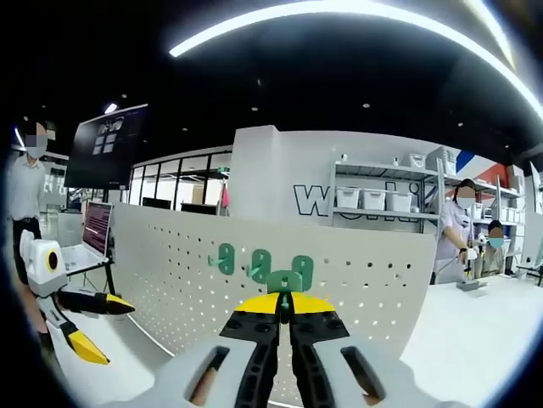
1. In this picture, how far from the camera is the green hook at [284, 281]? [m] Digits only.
0.12
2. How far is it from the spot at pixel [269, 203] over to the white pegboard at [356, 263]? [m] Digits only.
2.55
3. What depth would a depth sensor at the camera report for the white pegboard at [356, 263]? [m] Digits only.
0.18
